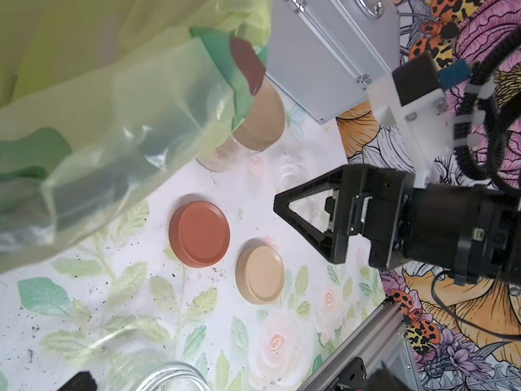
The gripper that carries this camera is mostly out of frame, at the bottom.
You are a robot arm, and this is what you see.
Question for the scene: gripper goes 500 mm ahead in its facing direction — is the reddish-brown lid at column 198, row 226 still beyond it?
no

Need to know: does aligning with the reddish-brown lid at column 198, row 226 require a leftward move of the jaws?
yes

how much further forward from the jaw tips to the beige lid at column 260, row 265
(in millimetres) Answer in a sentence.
Moving straight along its axis, the tool tip reaches the level of the beige lid at column 260, row 265 after 286 mm.

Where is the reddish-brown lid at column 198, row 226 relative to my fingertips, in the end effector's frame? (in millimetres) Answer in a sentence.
The fingertips will meet the reddish-brown lid at column 198, row 226 after a gripper-frame move of 48 mm to the left, 75 mm down and 265 mm forward.

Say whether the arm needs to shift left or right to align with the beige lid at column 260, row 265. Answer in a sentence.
To line up with the beige lid at column 260, row 265, the gripper must shift right.

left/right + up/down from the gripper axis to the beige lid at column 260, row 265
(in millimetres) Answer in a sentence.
To line the gripper up with the beige lid at column 260, row 265 in its own frame, it should move 35 mm to the right and 144 mm down.

